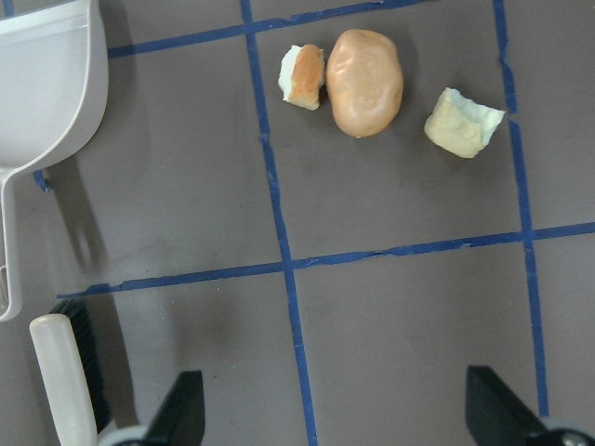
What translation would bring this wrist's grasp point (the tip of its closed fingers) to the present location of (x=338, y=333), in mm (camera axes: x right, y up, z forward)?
(29, -56, 284)

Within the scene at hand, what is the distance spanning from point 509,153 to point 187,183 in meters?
0.319

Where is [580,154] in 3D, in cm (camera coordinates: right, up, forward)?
(27.0, 6.6, 41.3)

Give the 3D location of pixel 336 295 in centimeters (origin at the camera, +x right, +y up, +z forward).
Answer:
(3.7, -7.4, 44.1)

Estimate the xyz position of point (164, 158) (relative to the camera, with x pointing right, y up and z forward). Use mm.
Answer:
(-138, 66, 440)

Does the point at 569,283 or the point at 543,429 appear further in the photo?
the point at 569,283

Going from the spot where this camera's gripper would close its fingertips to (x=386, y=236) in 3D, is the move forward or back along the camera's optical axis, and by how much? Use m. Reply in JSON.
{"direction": "forward", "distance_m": 0.272}

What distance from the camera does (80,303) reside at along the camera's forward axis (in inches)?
18.07

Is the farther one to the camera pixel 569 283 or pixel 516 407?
pixel 569 283

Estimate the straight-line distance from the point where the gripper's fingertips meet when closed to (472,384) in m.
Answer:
0.049

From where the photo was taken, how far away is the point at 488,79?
413mm

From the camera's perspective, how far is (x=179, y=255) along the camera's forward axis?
17.61 inches

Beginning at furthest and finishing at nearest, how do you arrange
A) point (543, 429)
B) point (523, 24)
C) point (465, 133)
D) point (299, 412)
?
1. point (299, 412)
2. point (523, 24)
3. point (465, 133)
4. point (543, 429)

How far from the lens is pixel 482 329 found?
0.435m

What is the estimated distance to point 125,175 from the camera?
0.444 metres

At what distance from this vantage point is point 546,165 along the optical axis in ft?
1.366

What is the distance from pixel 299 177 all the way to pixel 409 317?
0.179m

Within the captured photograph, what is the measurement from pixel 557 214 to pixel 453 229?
100mm

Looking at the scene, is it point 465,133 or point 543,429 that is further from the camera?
point 465,133

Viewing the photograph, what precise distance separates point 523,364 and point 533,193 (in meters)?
0.172

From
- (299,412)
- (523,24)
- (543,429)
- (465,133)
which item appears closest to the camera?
(543,429)

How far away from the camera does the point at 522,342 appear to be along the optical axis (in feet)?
1.421

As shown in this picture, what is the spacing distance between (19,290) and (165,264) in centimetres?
13.3

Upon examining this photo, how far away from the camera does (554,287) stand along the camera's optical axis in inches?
16.78

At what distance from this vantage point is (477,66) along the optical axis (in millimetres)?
412

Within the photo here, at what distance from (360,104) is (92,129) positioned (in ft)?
0.867

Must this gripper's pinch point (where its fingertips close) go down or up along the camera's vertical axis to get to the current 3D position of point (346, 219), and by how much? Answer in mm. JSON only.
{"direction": "up", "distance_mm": 61}
